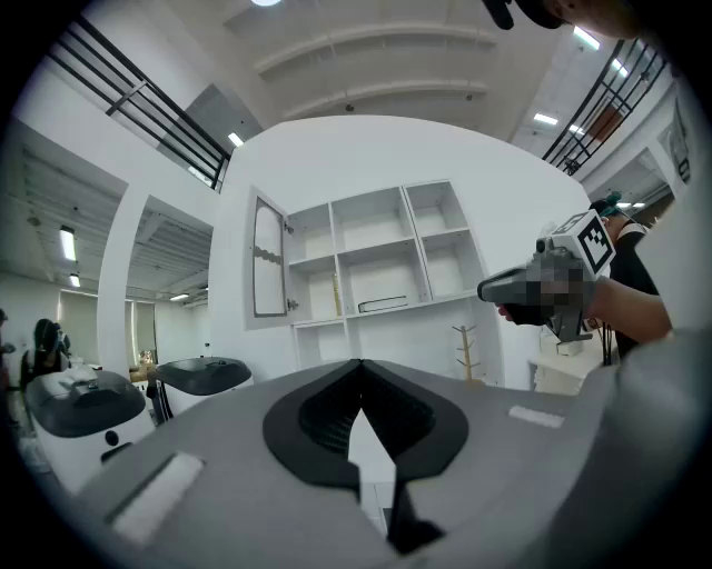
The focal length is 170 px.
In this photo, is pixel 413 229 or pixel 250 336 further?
pixel 250 336

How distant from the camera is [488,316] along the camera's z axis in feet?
2.31

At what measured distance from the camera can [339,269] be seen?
2.648ft

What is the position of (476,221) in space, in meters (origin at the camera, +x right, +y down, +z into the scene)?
(0.726, -0.377, 0.869)

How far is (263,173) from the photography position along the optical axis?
1.31 metres

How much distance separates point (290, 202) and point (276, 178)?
37.6 centimetres

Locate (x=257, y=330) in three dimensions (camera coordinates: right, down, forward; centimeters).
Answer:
(-71.9, 34.2, 107.6)

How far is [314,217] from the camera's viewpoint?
3.179 feet

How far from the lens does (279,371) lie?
100.4 centimetres

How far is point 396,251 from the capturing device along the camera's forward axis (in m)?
0.90

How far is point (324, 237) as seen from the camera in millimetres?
1086

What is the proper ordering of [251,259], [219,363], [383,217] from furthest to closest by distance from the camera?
[383,217], [219,363], [251,259]

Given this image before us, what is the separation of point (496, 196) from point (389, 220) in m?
0.76

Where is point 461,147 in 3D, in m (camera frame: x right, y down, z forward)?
(0.785, -1.037, 0.947)

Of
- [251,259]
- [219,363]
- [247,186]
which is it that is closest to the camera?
[251,259]

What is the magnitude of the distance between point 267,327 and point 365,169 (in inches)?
46.39

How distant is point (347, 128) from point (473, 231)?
1.40 m

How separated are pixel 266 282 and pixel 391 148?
1273mm

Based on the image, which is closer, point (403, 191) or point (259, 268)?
point (259, 268)

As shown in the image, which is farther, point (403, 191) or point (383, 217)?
point (383, 217)

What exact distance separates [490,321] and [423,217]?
0.71 m

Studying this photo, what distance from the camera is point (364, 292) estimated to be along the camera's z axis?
99.0 centimetres

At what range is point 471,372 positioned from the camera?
0.80 meters
